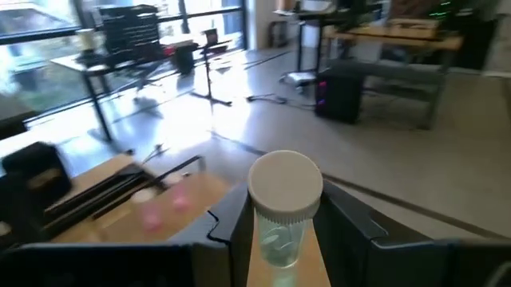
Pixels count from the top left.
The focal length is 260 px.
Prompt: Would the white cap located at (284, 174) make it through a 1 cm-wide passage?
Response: no

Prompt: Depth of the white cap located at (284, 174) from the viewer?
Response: Maybe 9.0 cm.

